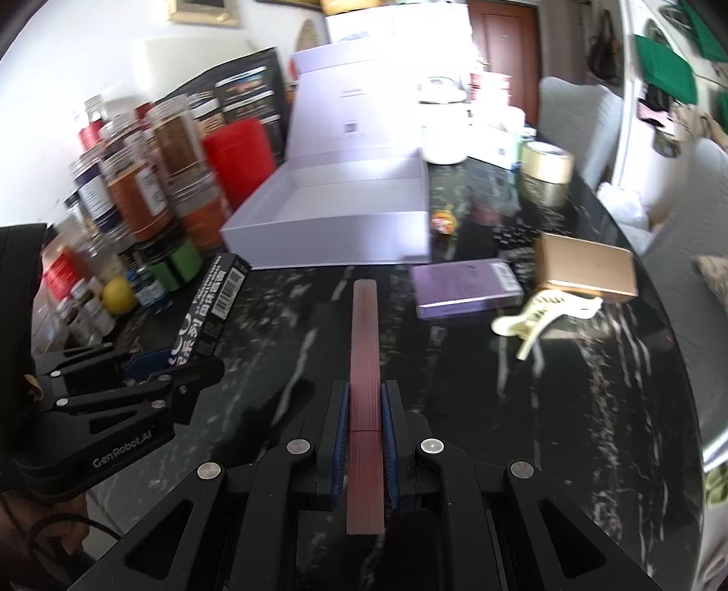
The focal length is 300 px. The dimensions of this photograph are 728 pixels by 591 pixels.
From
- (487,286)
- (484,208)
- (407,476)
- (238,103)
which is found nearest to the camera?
(407,476)

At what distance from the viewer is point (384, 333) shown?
23.3 cm

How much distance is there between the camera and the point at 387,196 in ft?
1.321

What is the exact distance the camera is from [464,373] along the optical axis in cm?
19.6

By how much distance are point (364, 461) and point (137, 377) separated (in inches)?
6.00

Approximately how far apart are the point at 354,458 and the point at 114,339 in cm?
37.9

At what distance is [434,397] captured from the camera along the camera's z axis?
0.187 m

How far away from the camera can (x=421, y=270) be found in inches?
10.16

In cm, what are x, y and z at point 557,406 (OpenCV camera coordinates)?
(13.4, 7.5, 16.1)

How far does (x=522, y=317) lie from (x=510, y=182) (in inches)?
12.47

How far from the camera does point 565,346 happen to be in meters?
0.193

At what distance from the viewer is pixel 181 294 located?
1.054 feet

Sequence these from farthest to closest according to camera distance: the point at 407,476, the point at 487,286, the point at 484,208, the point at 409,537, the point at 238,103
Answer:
the point at 238,103 → the point at 484,208 → the point at 487,286 → the point at 409,537 → the point at 407,476

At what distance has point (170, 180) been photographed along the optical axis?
30.5 centimetres

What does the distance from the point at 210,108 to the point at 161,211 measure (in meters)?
0.242

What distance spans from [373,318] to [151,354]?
0.145m

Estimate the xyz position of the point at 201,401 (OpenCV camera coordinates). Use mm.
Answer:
(-136, 87, 207)

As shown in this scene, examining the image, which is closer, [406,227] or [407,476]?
[407,476]

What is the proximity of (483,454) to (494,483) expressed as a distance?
111 mm

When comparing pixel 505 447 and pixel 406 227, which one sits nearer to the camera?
pixel 505 447

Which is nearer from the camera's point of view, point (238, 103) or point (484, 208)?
point (484, 208)

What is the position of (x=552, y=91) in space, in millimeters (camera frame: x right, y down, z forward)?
(560, -624, 588)

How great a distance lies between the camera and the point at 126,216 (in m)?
0.258
